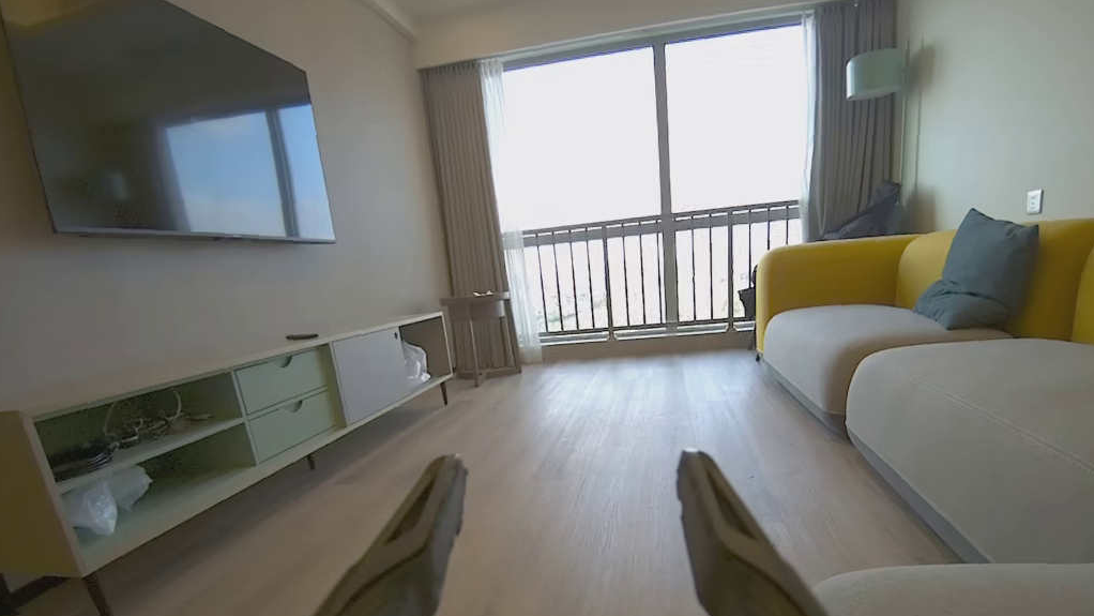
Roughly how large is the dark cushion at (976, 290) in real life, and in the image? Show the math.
Real span ≈ 33.3 cm
Edges: (955, 328), (1015, 224)
Span in pixels = sqrt((1015 - 955)^2 + (328 - 224)^2) = 120 px
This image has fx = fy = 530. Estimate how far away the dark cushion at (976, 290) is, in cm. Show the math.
Depth = focal length * real span / span in pixels = 530 * 33.3 / 120 = 147.1 cm
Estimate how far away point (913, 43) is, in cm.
262.2
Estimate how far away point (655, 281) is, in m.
3.538
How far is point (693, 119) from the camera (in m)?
3.291
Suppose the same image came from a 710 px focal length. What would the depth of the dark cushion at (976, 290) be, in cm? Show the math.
Depth = focal length * real span / span in pixels = 710 * 33.3 / 120 = 197.0 cm
